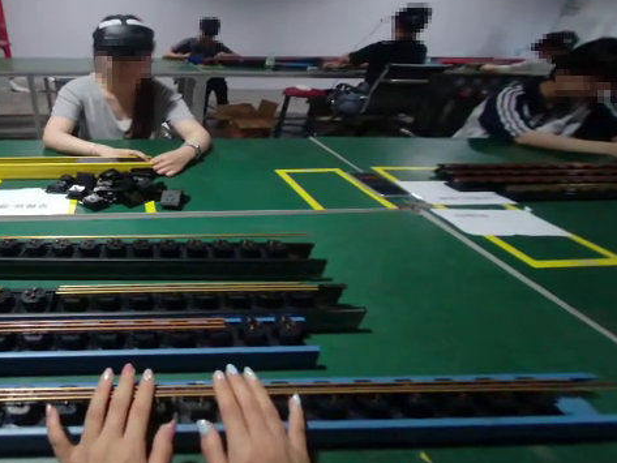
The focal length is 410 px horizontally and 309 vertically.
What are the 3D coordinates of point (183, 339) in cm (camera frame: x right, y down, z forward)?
(-14.6, 17.3, 48.8)

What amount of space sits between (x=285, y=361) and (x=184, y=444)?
0.530ft

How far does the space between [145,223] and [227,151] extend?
0.579 m

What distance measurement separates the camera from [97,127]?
48.44 inches

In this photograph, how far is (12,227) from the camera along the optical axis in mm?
654

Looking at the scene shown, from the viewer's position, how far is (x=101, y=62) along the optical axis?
1.116 metres

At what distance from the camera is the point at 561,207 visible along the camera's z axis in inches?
50.50

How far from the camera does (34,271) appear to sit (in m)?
0.534

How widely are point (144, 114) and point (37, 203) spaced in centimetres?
68.4

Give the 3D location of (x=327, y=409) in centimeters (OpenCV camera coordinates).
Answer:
(1.0, 22.9, 45.9)

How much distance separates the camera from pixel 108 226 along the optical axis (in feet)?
2.379

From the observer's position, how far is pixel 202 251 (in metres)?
0.648

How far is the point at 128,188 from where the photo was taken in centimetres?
85.4

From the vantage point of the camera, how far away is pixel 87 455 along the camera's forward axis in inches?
12.77

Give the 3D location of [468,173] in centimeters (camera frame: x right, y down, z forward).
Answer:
(41.1, -22.4, 136.0)
